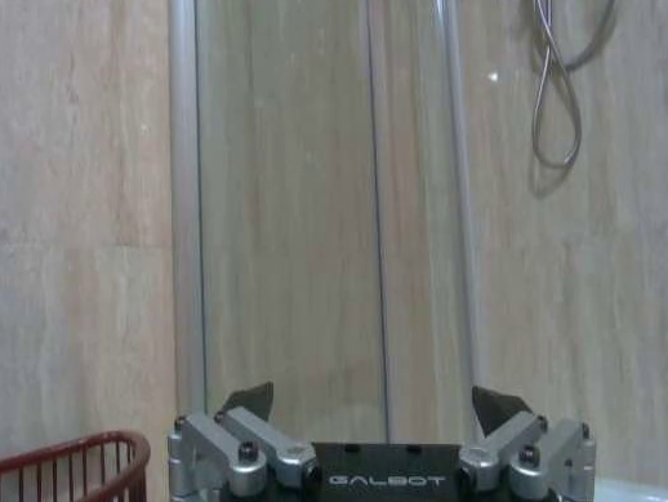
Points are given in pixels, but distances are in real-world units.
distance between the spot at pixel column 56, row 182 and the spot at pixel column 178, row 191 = 167 millimeters
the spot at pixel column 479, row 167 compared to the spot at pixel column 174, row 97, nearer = the spot at pixel column 174, row 97
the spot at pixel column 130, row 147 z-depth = 670 millimeters
